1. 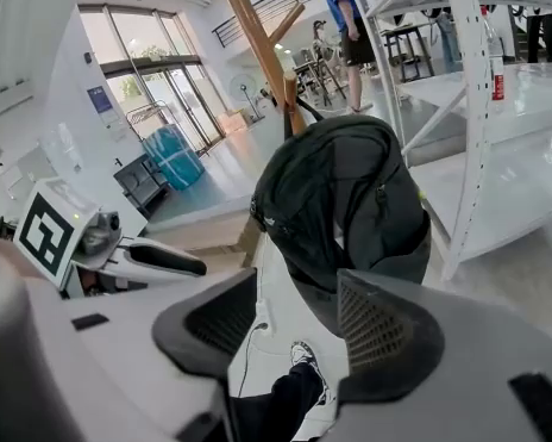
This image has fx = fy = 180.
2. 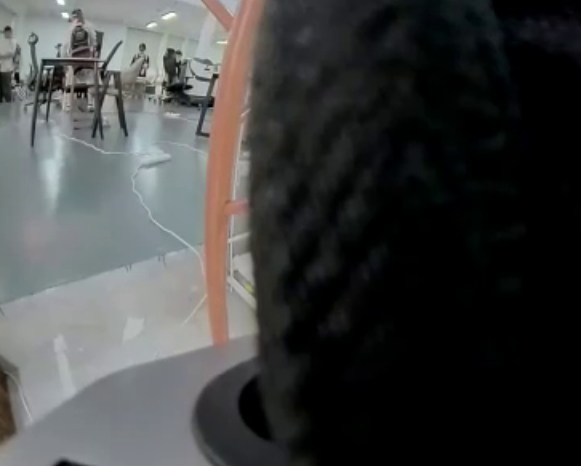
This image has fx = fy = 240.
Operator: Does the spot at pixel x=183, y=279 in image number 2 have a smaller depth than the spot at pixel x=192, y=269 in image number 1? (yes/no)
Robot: no
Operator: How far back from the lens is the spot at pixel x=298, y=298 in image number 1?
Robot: 0.922 meters
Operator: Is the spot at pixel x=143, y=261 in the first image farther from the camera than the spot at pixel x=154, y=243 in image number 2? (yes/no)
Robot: no
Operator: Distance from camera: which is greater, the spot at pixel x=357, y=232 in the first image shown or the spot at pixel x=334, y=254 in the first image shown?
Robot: the spot at pixel x=334, y=254 in the first image shown
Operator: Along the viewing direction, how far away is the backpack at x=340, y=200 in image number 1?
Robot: 0.285 meters
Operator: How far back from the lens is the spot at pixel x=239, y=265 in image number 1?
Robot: 1.150 meters
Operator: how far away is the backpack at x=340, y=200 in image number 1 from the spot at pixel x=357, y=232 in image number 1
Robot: 0.063 meters
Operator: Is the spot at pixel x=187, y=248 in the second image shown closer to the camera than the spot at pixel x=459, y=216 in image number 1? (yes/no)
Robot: no
